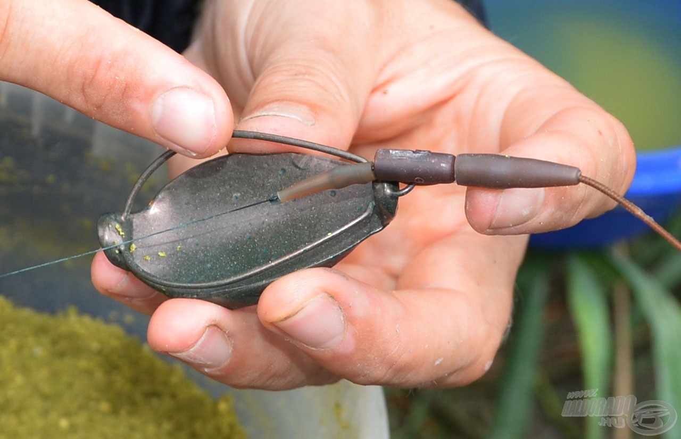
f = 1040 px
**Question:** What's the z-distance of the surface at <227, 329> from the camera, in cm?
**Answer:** 20.7cm

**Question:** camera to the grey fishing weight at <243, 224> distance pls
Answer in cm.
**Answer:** 21.5cm

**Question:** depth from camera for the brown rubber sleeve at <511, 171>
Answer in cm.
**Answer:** 18.4cm

